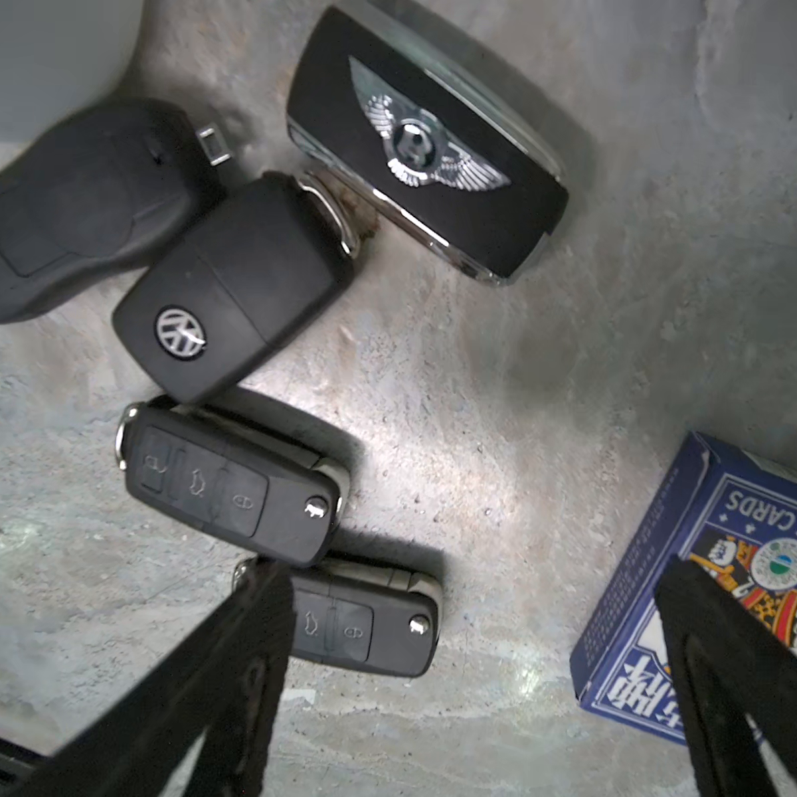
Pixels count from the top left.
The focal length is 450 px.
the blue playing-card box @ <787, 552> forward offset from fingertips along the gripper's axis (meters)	0.03
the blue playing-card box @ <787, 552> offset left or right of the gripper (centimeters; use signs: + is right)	9
